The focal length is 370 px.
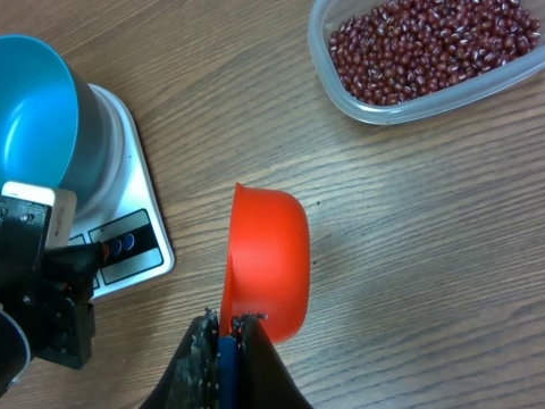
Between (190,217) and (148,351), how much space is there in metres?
0.134

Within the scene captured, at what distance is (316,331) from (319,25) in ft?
0.785

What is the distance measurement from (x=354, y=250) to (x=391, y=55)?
15.4cm

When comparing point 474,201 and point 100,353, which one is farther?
point 100,353

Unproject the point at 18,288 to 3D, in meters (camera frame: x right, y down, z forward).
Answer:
(-0.165, 0.055, 0.224)

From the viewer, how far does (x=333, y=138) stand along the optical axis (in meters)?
0.331

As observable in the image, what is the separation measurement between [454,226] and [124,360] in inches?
12.58

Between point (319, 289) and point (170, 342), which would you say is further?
point (170, 342)

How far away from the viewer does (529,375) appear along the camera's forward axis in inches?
11.11

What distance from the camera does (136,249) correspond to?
1.105 ft

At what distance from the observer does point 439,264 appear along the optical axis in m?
0.302

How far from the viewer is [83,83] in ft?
0.954

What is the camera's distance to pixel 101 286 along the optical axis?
344 millimetres

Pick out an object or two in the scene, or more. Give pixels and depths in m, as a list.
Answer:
- orange scoop (269, 261): 0.126 m
- red-brown beans (434, 40): 0.273 m
- scale (133, 170): 0.342 m

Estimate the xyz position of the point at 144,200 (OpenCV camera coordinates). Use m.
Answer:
(-0.121, -0.004, 0.337)

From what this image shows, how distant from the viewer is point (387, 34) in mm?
284

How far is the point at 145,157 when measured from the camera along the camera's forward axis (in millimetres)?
366

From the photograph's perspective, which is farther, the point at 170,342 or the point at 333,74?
the point at 170,342
